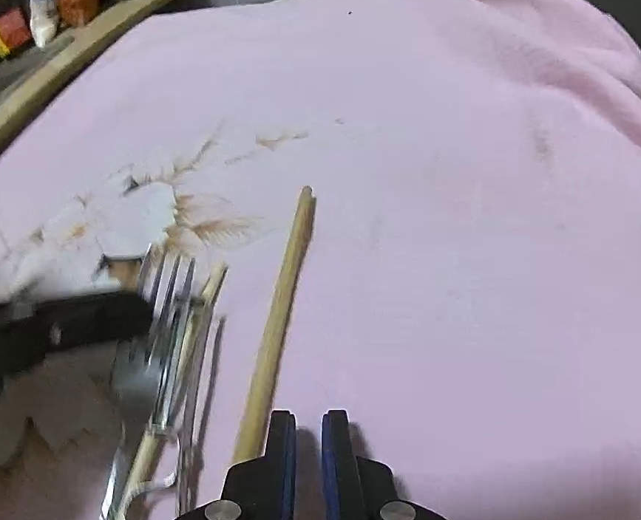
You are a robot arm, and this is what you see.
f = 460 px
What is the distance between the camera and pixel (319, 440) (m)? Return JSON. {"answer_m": 0.128}
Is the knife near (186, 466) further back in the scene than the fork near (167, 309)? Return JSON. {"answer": false}
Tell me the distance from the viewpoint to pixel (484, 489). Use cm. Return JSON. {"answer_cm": 10.6}
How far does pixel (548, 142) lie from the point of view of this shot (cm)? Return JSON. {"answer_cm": 18.2}
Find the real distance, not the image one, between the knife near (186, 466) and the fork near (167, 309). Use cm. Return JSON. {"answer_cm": 6.8}
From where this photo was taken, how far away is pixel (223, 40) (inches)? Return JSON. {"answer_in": 13.3}
